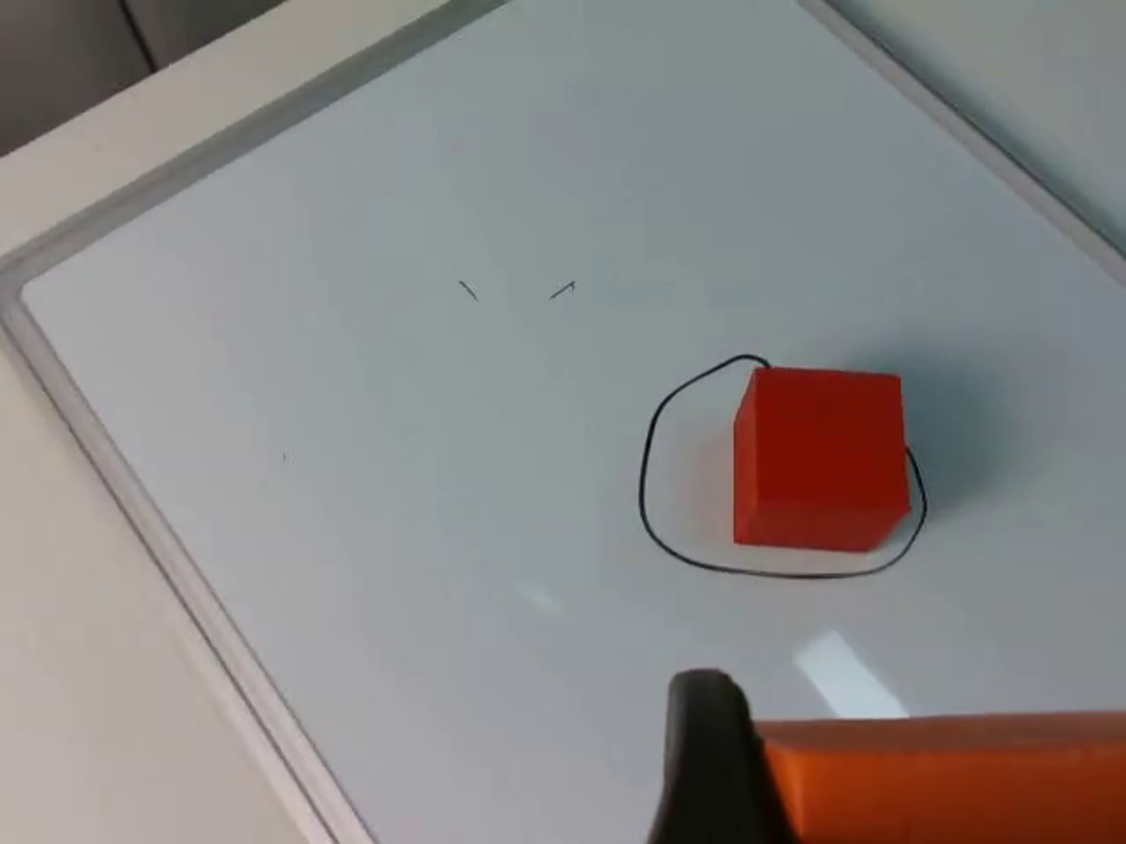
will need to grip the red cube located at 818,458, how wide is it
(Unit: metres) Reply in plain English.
I'd estimate 0.064 meters.
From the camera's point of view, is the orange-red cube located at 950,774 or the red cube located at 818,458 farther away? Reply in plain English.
It's the red cube.
